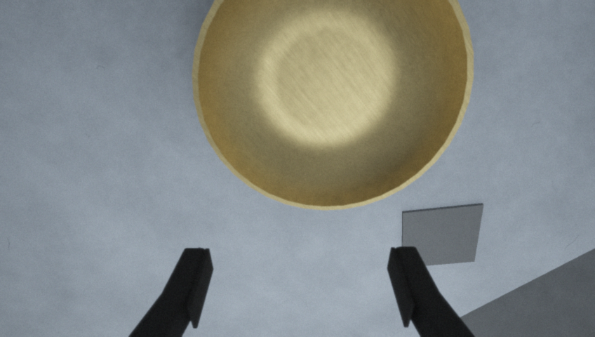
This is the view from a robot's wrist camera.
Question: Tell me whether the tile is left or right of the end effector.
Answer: right

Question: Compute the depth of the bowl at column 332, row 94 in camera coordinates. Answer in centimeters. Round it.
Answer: 20 cm

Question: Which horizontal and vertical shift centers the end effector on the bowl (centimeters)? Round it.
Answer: right: 2 cm, up: 4 cm

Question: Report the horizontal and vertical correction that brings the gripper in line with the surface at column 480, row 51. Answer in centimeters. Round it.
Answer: right: 11 cm, up: 6 cm

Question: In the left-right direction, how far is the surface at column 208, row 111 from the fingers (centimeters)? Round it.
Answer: left: 5 cm

